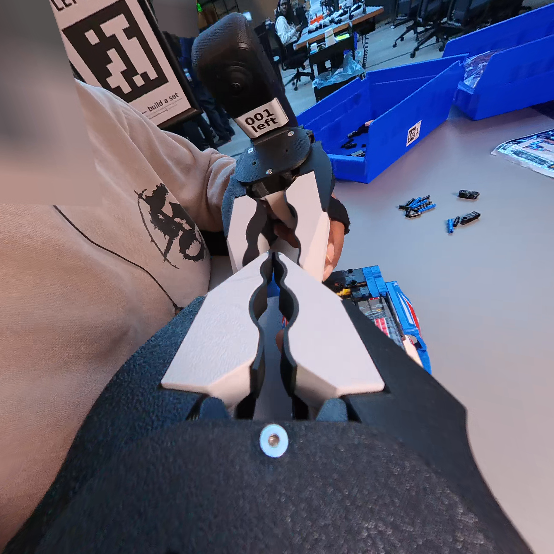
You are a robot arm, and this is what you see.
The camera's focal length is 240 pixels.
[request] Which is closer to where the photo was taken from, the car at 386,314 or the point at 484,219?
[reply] the car at 386,314
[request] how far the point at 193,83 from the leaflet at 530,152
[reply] about 327.9 cm
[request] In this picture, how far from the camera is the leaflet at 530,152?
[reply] about 34.0 cm
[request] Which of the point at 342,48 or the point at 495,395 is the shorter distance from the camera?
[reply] the point at 495,395
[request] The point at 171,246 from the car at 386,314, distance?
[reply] about 28.1 cm
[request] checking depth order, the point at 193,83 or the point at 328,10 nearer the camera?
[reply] the point at 193,83
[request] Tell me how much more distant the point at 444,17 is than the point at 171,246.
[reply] about 272.8 cm
